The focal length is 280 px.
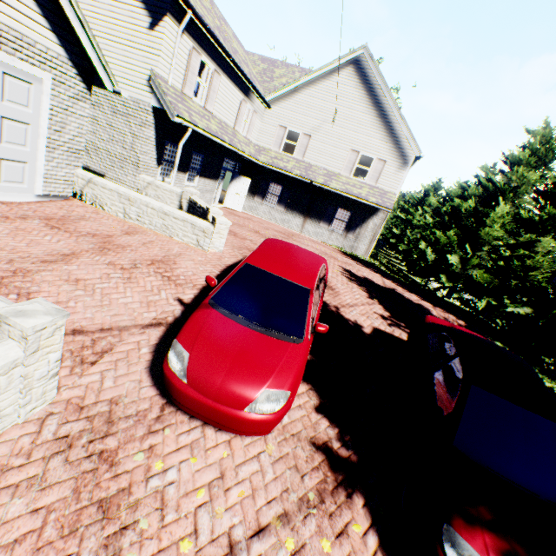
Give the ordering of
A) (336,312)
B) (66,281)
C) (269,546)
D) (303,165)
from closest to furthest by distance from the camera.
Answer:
(269,546)
(66,281)
(336,312)
(303,165)

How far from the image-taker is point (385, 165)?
680 inches

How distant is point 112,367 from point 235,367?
6.47 feet

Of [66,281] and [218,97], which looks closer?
[66,281]

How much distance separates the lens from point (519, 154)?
55.4ft

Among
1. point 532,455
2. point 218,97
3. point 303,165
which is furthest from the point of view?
point 303,165

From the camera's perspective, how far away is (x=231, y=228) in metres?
11.7

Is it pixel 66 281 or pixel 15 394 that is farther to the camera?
pixel 66 281

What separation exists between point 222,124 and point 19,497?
593 inches

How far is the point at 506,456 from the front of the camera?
334 cm

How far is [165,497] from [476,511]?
3280 millimetres

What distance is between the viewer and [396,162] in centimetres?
1708

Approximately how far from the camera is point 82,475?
9.68 ft

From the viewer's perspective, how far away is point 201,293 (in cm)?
622

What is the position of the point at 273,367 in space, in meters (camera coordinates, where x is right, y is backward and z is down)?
(-0.06, -3.76, 1.20)

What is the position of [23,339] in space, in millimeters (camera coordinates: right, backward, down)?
(-2628, -2865, 631)

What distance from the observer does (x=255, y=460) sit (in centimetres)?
360

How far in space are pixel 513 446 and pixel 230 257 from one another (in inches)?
265

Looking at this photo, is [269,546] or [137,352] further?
[137,352]

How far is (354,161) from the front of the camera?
17.6 m

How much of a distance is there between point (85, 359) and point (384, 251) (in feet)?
158

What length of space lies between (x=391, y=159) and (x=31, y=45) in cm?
1671

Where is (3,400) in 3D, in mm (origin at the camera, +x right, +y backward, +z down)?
(-2885, -2926, 1285)
